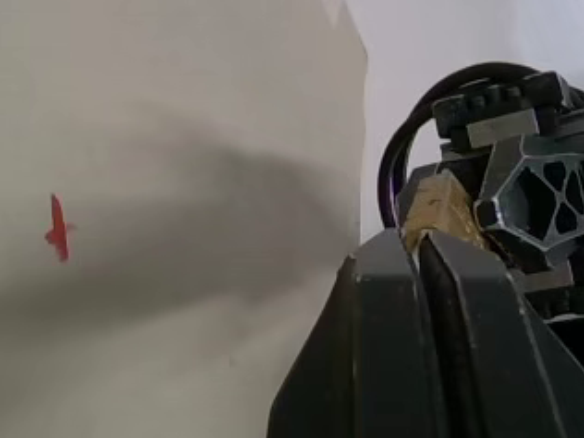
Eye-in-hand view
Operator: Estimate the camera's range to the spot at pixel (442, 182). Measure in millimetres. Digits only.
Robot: 133
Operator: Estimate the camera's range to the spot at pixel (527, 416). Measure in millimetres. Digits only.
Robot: 62
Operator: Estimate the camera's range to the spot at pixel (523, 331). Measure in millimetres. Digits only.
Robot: 70
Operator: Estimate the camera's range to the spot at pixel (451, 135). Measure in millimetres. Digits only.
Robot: 181
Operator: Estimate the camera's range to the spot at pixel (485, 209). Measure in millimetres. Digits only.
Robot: 133
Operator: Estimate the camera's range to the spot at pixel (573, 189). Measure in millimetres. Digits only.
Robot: 157
